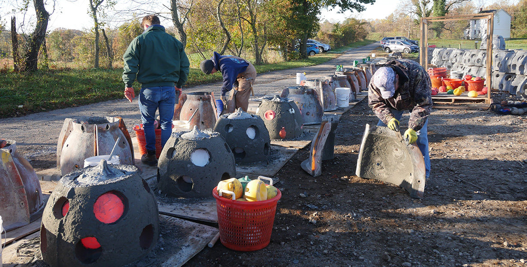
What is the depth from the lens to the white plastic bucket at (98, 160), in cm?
371.9
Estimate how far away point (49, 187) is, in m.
4.434
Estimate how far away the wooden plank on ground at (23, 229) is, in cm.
333.8
